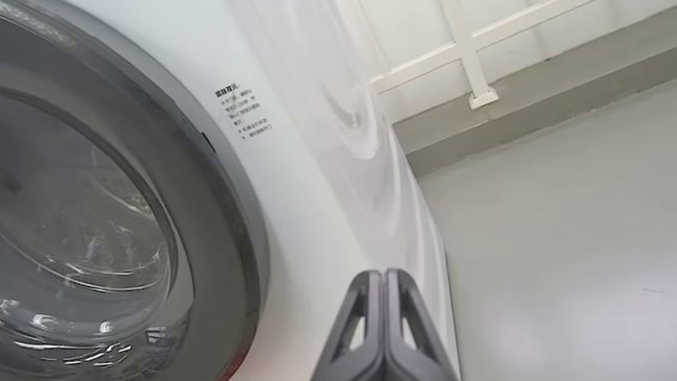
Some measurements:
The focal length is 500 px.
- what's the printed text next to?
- It's next to the round door of the washing machine.
- Which of the spot at pixel (481, 224) or the spot at pixel (656, 43) is the shorter distance from the camera?
- the spot at pixel (481, 224)
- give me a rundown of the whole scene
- A white front-loading washing machine with a round, dark-rimmed glass door fills the left side, with a small block of printed text near the door. A plain grey surface is on the right, with a white railing along a grey ledge at the top. The grey gripper fingers poke in at the bottom.
- What's the range from the camera to the white railing at (469, 42)? A rough figure will do.
- approximately 1.19 metres
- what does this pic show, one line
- A tilted close-up of a white front-loading washer beside a grey surface and a white railing, with a gripper in view.
